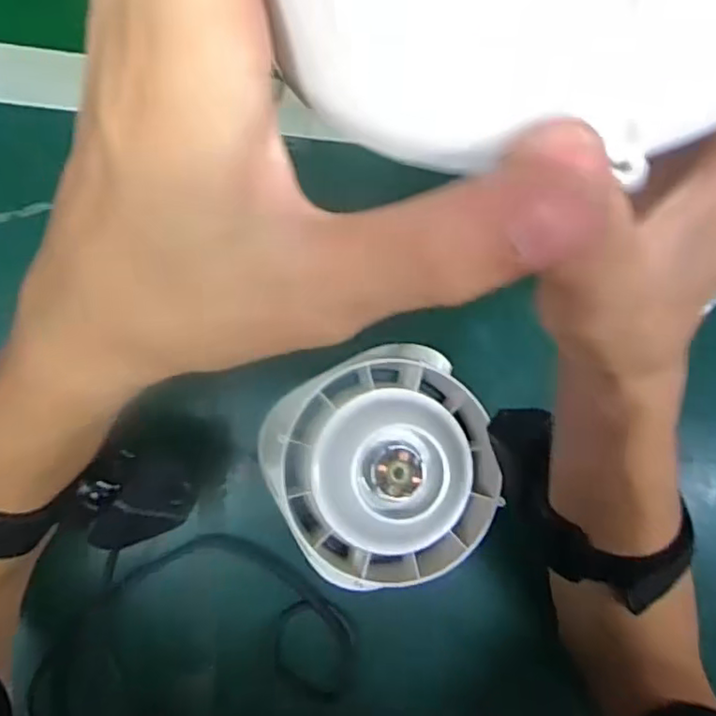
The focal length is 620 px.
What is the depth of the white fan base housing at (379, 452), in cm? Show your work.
Opposite edges: (333, 366), (442, 575)
Real size ≈ 14.2 cm
Size in the image = √((442 − 333)² + (575 − 366)²) = 236 px
Depth = focal length × real size / size in the image = 620 × 14.2 / 236 = 37.3 cm
